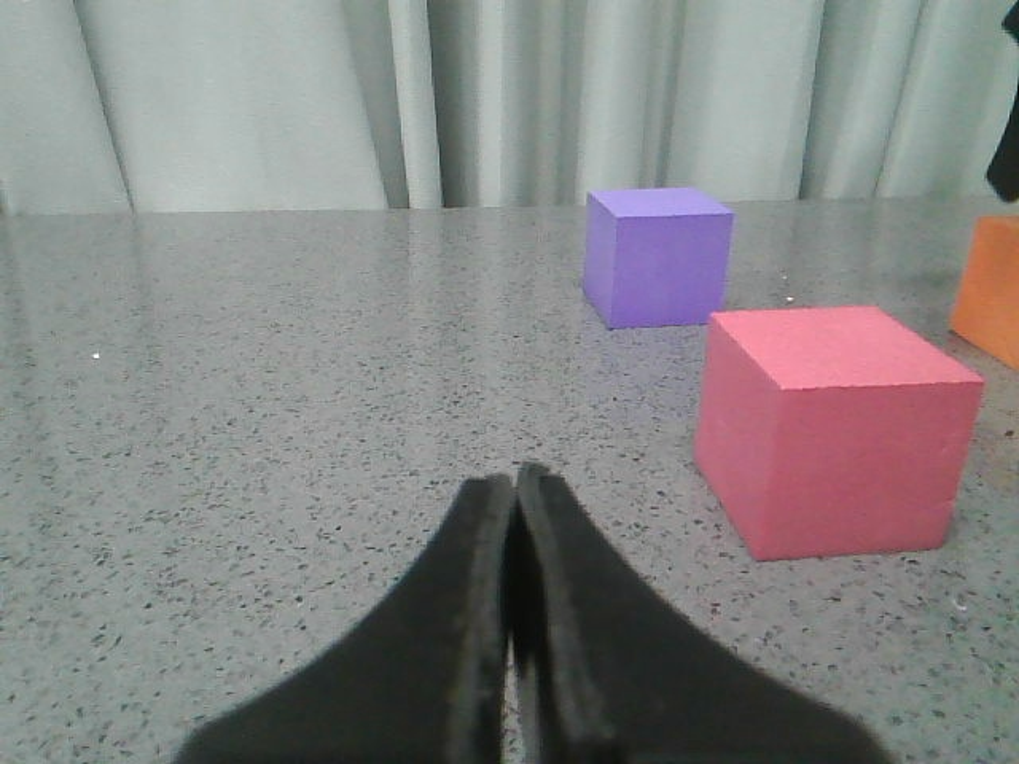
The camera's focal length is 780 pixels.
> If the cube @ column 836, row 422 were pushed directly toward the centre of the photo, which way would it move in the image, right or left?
Left
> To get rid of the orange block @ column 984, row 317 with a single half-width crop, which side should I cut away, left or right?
Right
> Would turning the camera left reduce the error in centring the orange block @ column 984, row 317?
No
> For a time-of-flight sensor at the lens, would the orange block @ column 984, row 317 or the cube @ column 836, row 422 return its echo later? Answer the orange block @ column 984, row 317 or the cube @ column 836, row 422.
The orange block
